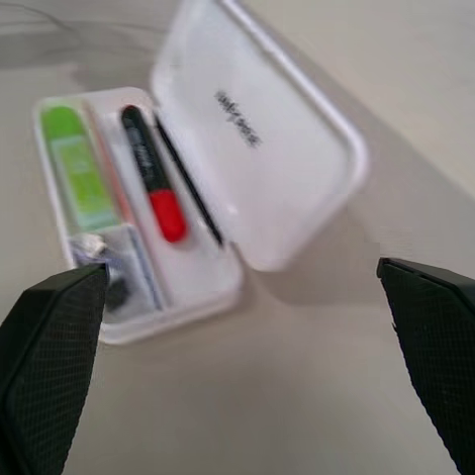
If you stood behind the lens, would the black strip be on your right compared to the lime-green marker at <64, 130>?
=> yes
Where would you grab the lime-green marker at <64, 130>, its right or left side, to pull it out toward the nearest side edge of the image?
=> left
Is a right pan the correct fix for the black strip being off-centre?
=> no
